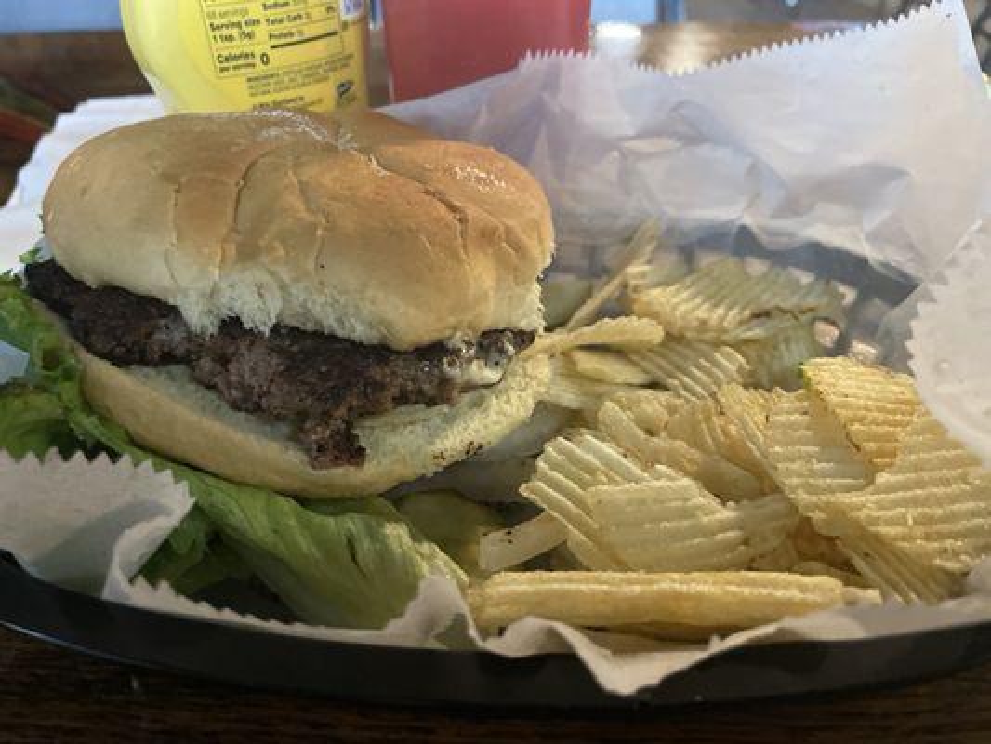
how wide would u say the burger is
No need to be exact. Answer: That'd be about 11 centimetres.
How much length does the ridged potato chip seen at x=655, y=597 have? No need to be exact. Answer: That's around 8 centimetres.
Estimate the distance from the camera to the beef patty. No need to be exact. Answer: Depth: 33 centimetres.
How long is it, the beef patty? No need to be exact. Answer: 10 centimetres, roughly.
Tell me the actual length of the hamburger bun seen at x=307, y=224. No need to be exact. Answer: It's 11 centimetres long.
